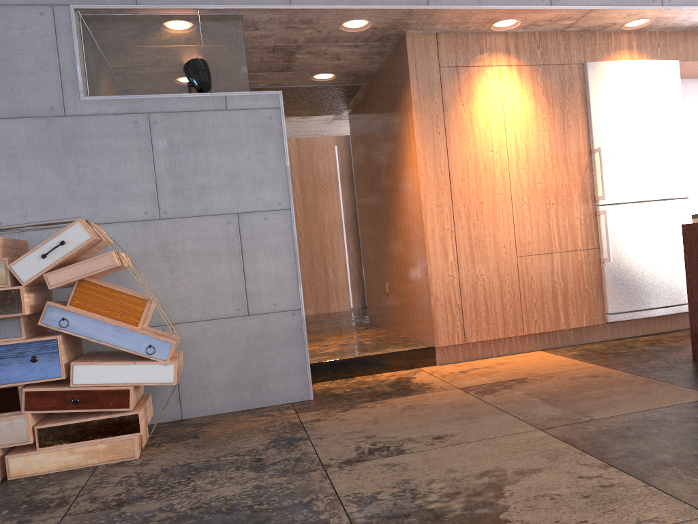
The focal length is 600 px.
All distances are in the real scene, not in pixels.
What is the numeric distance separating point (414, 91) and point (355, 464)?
125 inches

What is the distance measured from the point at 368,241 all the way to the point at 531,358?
258 cm

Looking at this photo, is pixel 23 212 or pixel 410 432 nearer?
pixel 410 432

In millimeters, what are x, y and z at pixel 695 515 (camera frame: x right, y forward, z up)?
(1053, 1980, -787)

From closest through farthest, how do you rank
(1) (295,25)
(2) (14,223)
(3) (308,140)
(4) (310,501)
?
(4) (310,501) < (2) (14,223) < (1) (295,25) < (3) (308,140)

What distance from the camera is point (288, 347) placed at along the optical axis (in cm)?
417

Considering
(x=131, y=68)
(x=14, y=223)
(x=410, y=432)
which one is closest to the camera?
(x=410, y=432)

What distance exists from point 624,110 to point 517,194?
1.24 meters

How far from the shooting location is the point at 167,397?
13.1ft

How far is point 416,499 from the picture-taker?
7.66 feet

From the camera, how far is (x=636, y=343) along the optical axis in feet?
16.7

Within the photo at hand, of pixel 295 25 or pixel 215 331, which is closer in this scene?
pixel 215 331

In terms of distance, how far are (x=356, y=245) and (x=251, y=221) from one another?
523 cm

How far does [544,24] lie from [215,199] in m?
3.06

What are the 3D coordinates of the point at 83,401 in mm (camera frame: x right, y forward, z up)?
(-1529, 3171, -663)

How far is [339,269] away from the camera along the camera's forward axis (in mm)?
9250

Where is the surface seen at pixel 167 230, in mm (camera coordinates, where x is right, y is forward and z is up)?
(-1366, 3977, 291)

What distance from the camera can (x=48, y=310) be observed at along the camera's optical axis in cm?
314

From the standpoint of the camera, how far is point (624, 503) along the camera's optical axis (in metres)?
2.12

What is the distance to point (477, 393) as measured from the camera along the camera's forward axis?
12.9 feet

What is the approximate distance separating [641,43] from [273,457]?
478 centimetres

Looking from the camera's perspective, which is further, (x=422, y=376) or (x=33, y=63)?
(x=422, y=376)

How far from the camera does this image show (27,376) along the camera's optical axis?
3.11 metres
